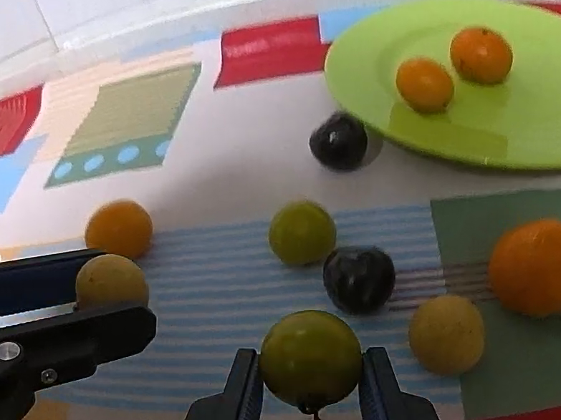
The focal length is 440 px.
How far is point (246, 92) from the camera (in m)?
0.304
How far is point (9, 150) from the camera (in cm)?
33.9
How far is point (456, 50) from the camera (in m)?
0.250
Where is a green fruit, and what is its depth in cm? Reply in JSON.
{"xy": [312, 355], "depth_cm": 10.2}
